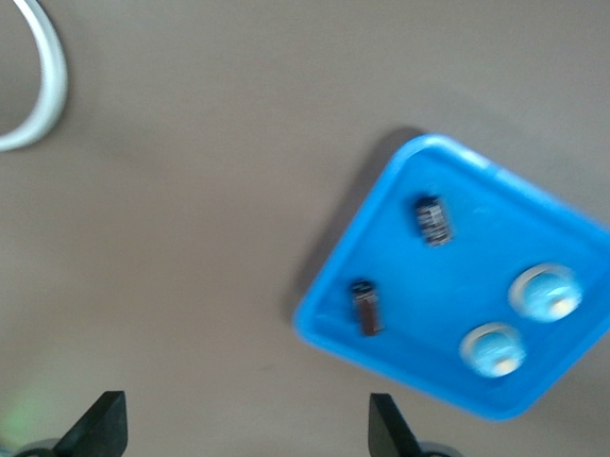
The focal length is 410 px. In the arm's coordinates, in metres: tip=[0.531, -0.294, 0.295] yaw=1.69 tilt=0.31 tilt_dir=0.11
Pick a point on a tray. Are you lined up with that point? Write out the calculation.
Tray: at (344, 280)
Going straight down, the gripper lands at: (262, 206)
Gap right in the image: about 0.093 m
Gap up in the image: about -0.091 m
Image right, in the arm's axes = (cos(yaw), sin(yaw)) = (cos(1.69), sin(1.69)) = (-0.119, 0.993)
Image up, in the arm's axes = (-sin(yaw), cos(yaw)) = (-0.993, -0.119)
Move = gap right * image right + gap up * image up = 0.093 * (-0.119, 0.993) + (-0.091) * (-0.993, -0.119) = (0.079, 0.103) m
Target = tip + move = (0.531, -0.294) + (0.079, 0.103) = (0.610, -0.191) m
Distance to move = sqrt(0.079^2 + 0.103^2) = 0.130 m
Lined up (within 0.02 m)? 0.130 >= 0.02, so no
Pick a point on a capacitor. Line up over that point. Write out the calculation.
Capacitor: at (365, 306)
Going straight down, the gripper lands at: (262, 206)
Gap right in the image: about 0.112 m
Gap up in the image: about -0.110 m
Image right, in the arm's axes = (cos(yaw), sin(yaw)) = (cos(1.69), sin(1.69)) = (-0.119, 0.993)
Image up, in the arm's axes = (-sin(yaw), cos(yaw)) = (-0.993, -0.119)
Move = gap right * image right + gap up * image up = 0.112 * (-0.119, 0.993) + (-0.110) * (-0.993, -0.119) = (0.096, 0.124) m
Target = tip + move = (0.531, -0.294) + (0.096, 0.124) = (0.627, -0.170) m
Distance to move = sqrt(0.096^2 + 0.124^2) = 0.157 m
Lined up to begin with (within 0.02 m)? 0.157 >= 0.02, so no
